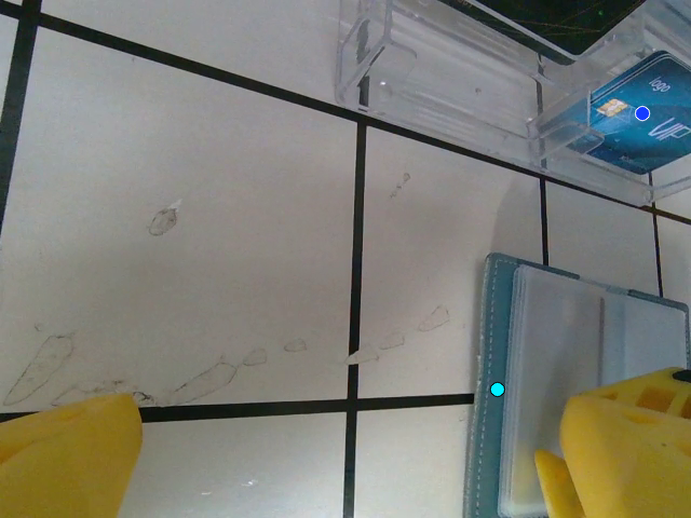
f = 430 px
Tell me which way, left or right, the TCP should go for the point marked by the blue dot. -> Right.
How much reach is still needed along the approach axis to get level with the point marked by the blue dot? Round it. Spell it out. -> Thirteen centimetres.
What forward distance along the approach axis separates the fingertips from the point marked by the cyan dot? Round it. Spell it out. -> Five centimetres.
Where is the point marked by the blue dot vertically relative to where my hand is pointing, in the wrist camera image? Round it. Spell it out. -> Up by five centimetres.
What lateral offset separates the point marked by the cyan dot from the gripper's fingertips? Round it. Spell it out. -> Right by six centimetres.
